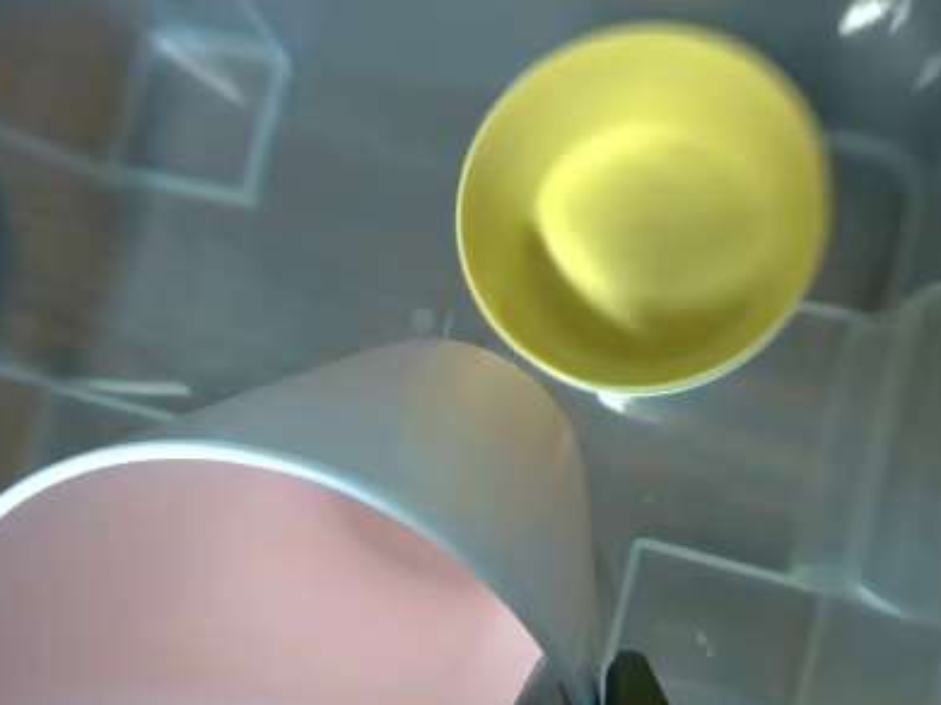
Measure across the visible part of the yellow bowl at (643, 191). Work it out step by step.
Real span ≈ 11.9 cm
Edge pixels: (459, 208), (828, 208)
Apparent span = 828 - 459 = 369 px
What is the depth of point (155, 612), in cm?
11.9
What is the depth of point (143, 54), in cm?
36.8
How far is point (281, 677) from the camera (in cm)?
13.1
